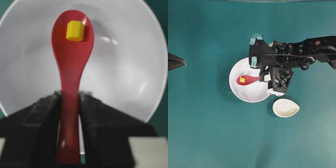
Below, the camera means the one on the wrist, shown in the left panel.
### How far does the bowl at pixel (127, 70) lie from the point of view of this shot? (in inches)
approximately 9.4 inches

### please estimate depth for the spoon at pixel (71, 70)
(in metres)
approximately 0.172 metres

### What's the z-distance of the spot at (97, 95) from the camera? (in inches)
approximately 9.8 inches

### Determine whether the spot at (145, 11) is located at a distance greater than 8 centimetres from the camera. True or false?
true

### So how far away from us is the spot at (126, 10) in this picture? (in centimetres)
approximately 20.2 centimetres

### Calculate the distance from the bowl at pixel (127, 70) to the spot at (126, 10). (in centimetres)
approximately 6.2 centimetres

